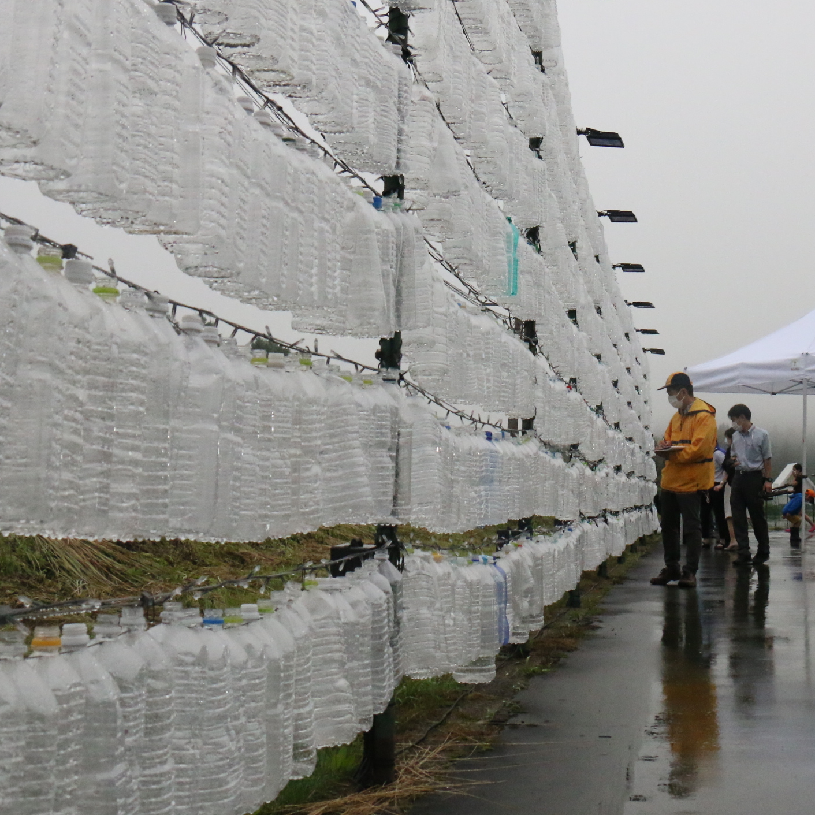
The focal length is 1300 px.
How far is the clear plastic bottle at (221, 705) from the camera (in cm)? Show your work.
Edges: (218, 627), (222, 814)
Real size ≈ 34.5 cm
Size in pixels = sqrt((222 - 218)^2 + (814 - 627)^2) = 187 px
Depth = focal length * real size / size in pixels = 1300 * 34.5 / 187 = 239.8 cm
